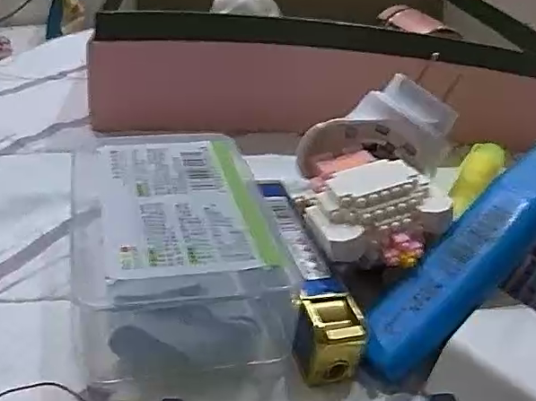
Question: After turning the printed photo 360 degrees, which side of the white charger is the gold lighter on, left or right?
Answer: Left

Question: After turning the printed photo 360 degrees, which side of the white charger is the gold lighter on, right or left?
Answer: Left

